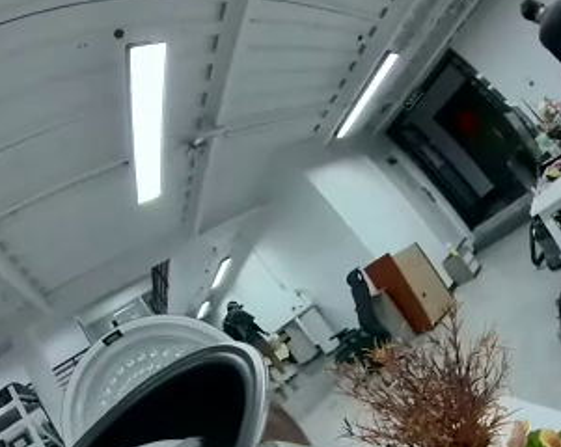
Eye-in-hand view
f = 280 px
Query: Looking at this photo, what's the depth of the spot at pixel <25, 166>? Measure in metres. Round it. Just the number.
Result: 1.5
Query: Looking at this photo, what's the depth of the spot at pixel <317, 403>? Measure in metres. Round it. Just the number.
Result: 2.9
Query: Looking at this photo, what's the depth of the spot at pixel <414, 146>? Measure in metres. Round it. Just the number.
Result: 4.9
Query: Looking at this photo, what's the depth of the spot at pixel <466, 202>? Measure in metres. Round it. Just the number.
Result: 4.5
Query: Looking at this photo, what's the depth of the spot at pixel <375, 196>? Measure in metres. Round it. Just the number.
Result: 3.8
